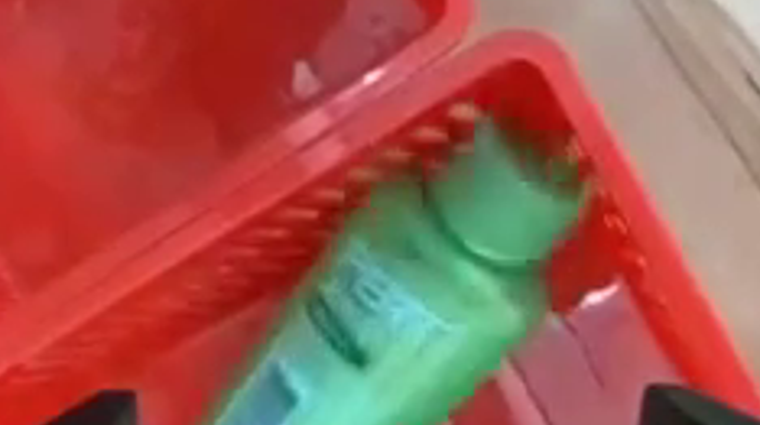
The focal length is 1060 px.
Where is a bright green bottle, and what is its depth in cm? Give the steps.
Position in the image: (381, 352)
Edges: (324, 259), (467, 401)
Size in pixels = √((467 - 324)² + (401 - 259)²) = 202 px
Physical size ≈ 3.7 cm
Depth = focal length × physical size / size in pixels = 1060 × 3.7 / 202 = 19.4 cm
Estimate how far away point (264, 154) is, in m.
0.17
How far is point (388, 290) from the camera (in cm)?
18.6
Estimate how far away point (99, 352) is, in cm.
21.8
